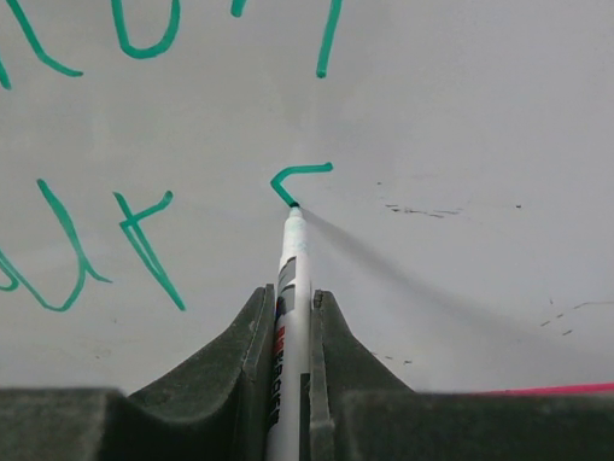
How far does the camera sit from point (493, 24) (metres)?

Approximately 0.148 metres.

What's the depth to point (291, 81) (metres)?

Approximately 0.163 metres.

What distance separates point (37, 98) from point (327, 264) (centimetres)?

Approximately 12.1 centimetres.

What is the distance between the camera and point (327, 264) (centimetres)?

Approximately 21.7 centimetres.

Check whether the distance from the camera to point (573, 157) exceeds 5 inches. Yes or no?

Yes.

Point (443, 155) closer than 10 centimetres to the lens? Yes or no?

No.

